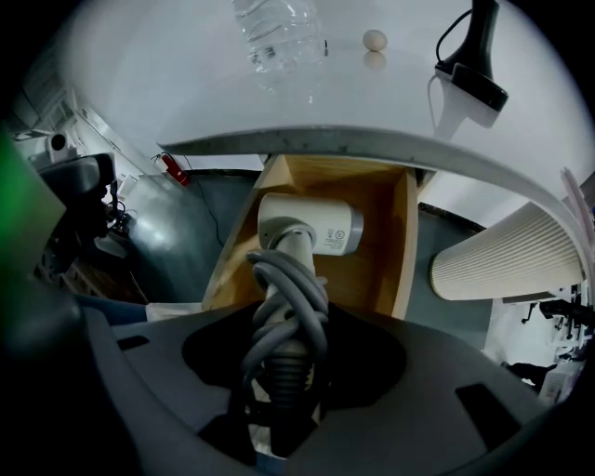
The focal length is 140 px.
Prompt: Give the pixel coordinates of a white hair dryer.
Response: x=311, y=226

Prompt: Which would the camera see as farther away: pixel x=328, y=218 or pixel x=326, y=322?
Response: Pixel x=328, y=218

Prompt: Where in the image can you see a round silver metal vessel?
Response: Can't see any round silver metal vessel

